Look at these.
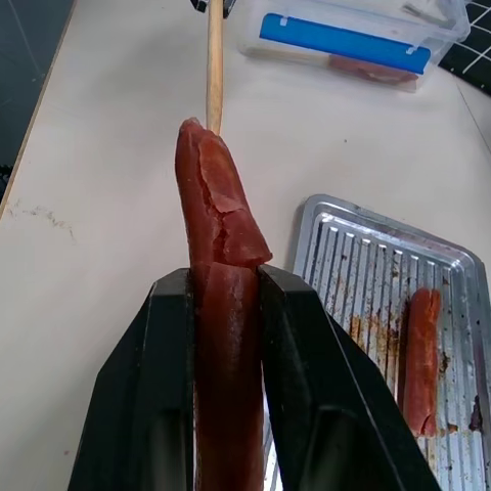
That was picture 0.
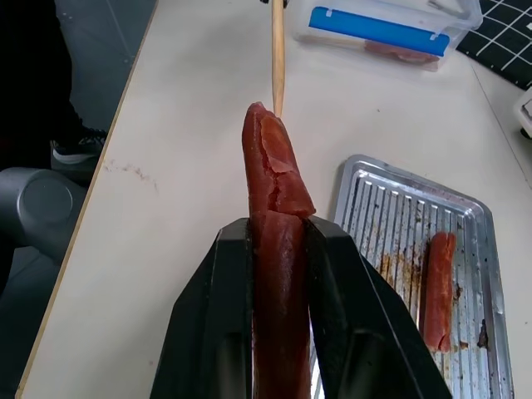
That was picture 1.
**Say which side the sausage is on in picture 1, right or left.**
right

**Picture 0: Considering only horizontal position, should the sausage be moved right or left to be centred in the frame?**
left

